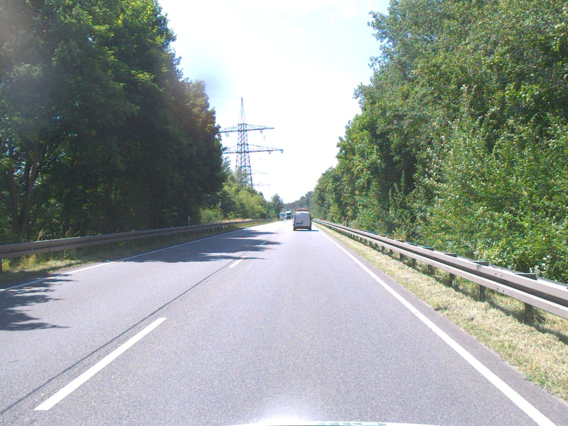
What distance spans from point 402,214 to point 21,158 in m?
20.5

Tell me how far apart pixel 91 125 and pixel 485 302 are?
20019 mm

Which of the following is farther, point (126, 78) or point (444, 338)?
point (126, 78)

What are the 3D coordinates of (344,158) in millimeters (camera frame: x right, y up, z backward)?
(6104, 5174, -57072)

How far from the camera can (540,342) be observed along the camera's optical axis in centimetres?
631

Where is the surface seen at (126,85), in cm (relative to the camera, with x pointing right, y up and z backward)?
(-670, 520, -2473)

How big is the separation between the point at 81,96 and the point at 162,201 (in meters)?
18.7

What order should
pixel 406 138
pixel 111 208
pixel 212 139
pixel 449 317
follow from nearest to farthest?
pixel 449 317, pixel 406 138, pixel 111 208, pixel 212 139

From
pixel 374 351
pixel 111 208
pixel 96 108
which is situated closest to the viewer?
pixel 374 351

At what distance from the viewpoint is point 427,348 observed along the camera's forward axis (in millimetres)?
6477

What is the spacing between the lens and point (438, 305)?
9179mm

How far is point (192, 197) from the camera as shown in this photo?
51.5m

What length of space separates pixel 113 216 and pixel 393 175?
1723 cm

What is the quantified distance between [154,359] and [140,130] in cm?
2270

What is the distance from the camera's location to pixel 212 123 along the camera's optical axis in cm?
4757

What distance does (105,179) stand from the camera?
1280 inches

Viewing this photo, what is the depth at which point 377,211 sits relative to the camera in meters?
39.6

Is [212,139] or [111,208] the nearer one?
[111,208]

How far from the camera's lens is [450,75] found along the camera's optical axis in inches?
749

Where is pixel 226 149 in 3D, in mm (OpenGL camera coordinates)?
(-4677, 4920, -47135)

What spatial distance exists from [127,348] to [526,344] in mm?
4519

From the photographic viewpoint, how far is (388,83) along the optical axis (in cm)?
3295

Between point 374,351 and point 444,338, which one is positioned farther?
point 444,338
